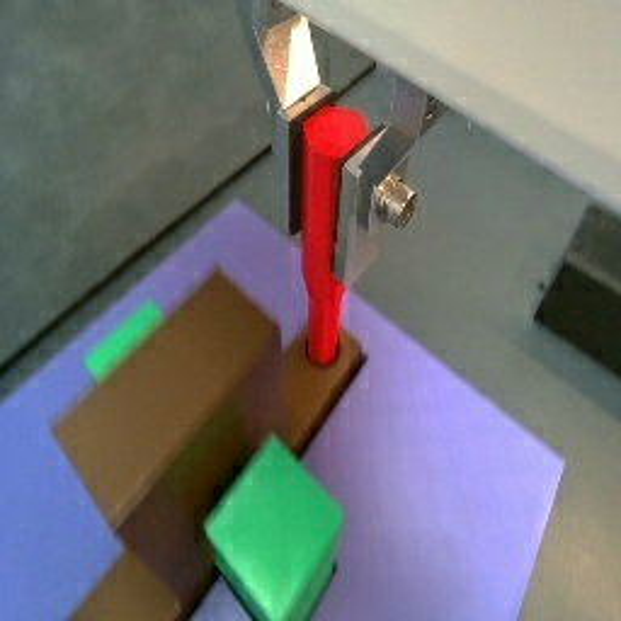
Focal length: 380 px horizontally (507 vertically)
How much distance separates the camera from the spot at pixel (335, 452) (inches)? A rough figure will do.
7
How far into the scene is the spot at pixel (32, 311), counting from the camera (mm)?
272
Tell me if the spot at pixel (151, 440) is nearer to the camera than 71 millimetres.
No
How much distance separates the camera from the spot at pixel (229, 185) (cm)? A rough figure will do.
37
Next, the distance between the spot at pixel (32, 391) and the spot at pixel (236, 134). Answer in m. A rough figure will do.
0.25
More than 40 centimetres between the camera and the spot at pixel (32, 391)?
No
